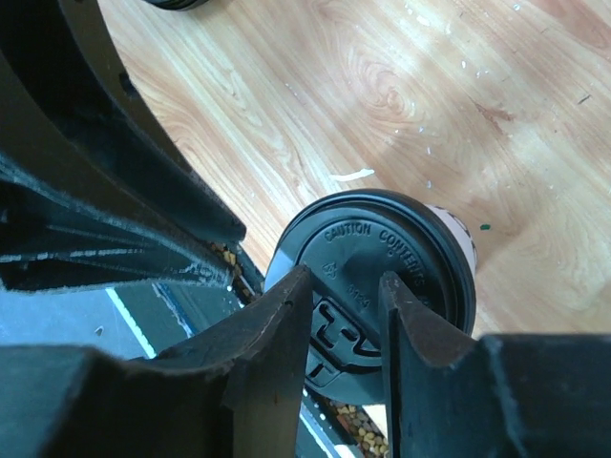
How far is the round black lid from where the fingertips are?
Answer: 1.8 cm
